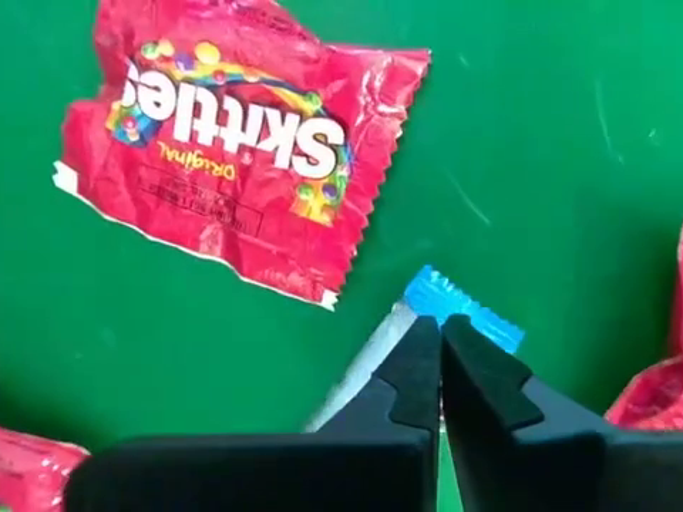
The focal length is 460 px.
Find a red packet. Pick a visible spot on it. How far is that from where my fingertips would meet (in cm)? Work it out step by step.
Where the fingertips would meet: pixel (442, 334), depth ≈ 10.9 cm
Red packet: pixel (231, 141), depth ≈ 11.1 cm
Ahead = object depth − fingertip depth = 11.1 − 10.9 = 0.2 cm
Right of the fingertips ≈ -5.1 cm
Down from the fingertips ≈ -4.6 cm
Distance = √(ahead² + right² + down²) = √(0.2² + (-5.1)² + (-4.6)²) = 6.9 cm
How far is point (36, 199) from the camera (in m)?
0.124
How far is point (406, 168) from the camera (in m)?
0.116
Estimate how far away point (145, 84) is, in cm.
11.0
